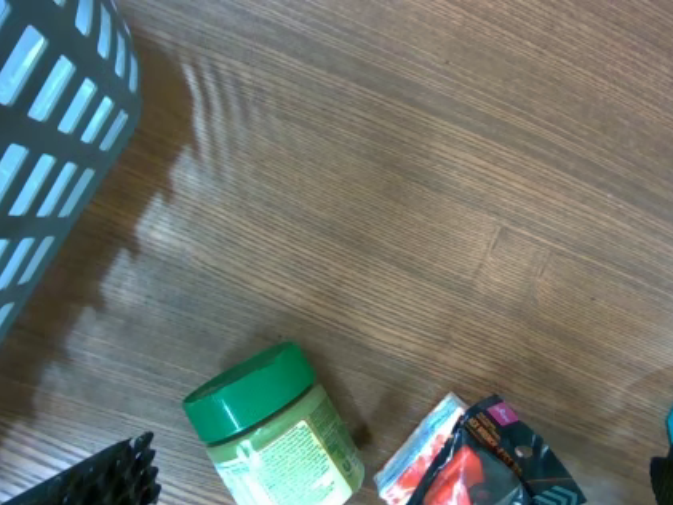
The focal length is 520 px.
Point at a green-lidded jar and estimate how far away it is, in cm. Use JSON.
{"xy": [269, 425], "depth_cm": 24.4}
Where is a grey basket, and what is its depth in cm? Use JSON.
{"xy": [16, 98], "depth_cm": 15.7}
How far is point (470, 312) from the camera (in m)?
0.325
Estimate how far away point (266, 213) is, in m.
0.301
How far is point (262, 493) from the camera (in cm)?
24.6
